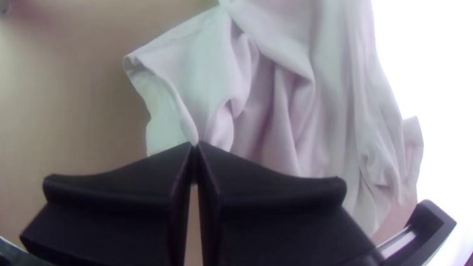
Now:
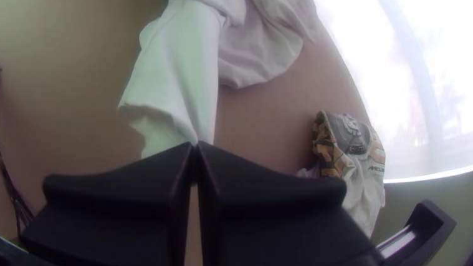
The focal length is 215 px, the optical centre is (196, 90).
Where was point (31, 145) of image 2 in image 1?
out of view
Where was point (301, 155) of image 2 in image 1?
out of view
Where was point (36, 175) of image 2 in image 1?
out of view
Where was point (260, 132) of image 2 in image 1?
out of view
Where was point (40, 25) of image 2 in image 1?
[23, 171]
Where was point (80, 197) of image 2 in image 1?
on the gripper
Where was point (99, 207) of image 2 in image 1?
on the gripper
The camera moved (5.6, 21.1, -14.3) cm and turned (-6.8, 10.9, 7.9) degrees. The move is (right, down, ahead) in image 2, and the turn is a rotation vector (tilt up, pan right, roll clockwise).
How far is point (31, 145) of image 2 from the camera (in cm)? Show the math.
Same point in image 1: out of view, so can't triangulate
Estimated depth ≈ 23.5 cm
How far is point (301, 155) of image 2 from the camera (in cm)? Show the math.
Same point in image 1: out of view, so can't triangulate
Estimated depth ≈ 36.0 cm
